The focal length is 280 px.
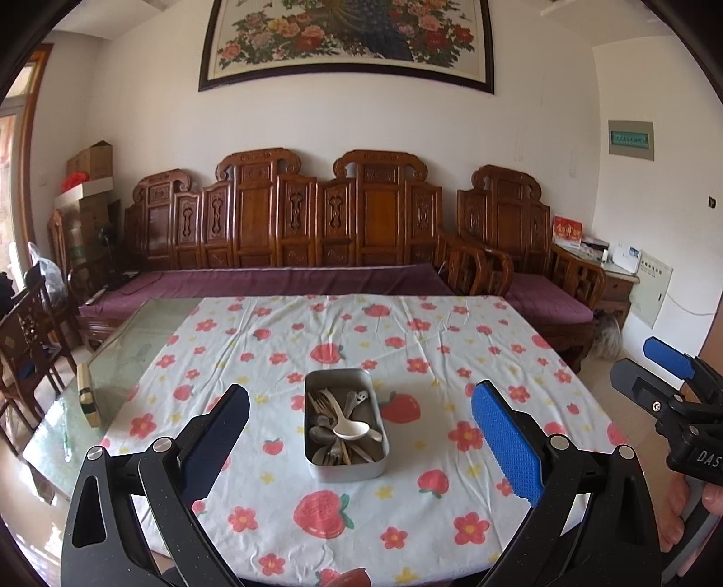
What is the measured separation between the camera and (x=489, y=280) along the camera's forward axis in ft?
3.766

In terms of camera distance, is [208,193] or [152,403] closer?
[152,403]

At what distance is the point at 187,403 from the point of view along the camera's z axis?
1.519ft

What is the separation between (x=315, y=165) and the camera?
55.39 inches

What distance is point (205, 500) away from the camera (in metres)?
0.294

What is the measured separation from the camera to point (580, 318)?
105.2 cm

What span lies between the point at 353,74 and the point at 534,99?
1205mm

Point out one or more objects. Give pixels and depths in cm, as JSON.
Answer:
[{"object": "white plastic spoon", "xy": [355, 430], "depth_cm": 41.2}, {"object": "sofa", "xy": [280, 280], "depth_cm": 131.2}, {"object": "tabletop", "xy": [280, 316], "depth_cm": 78.5}, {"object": "flowery table", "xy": [452, 343], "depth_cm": 69.0}, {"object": "tin", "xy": [345, 470], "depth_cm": 33.8}]

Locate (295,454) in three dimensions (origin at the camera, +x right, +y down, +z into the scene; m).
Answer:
(-0.106, 0.239, 0.399)

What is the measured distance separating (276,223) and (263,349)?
1.007 m

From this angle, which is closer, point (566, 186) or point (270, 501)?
point (270, 501)

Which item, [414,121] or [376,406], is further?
[414,121]

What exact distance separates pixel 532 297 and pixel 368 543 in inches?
50.00

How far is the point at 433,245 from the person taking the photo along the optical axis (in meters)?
1.514

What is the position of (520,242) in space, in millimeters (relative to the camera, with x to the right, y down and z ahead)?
(1010, -409, 1517)

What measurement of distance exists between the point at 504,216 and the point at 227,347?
63.83 inches

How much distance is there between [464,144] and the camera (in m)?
1.365

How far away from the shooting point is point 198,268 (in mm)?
1471
